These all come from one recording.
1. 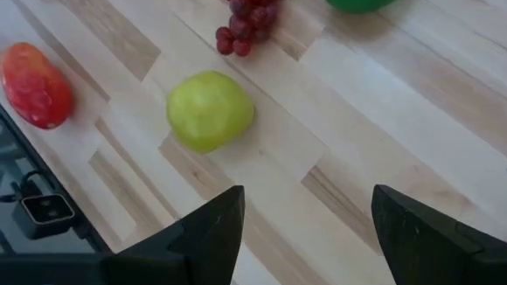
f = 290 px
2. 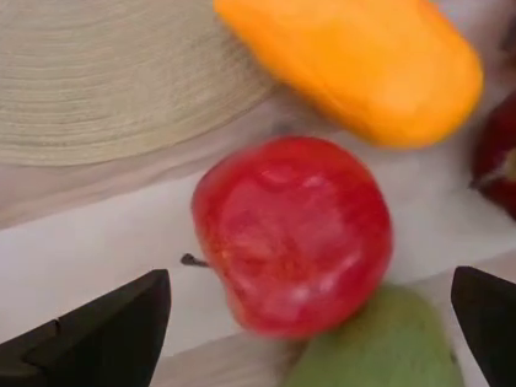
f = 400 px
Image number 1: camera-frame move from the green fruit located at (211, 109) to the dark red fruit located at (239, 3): 2.3 centimeters to the right, 9.6 centimeters up and 0.8 centimeters forward
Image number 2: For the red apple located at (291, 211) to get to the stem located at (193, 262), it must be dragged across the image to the left.
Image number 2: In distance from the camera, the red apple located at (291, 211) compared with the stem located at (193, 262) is closer.
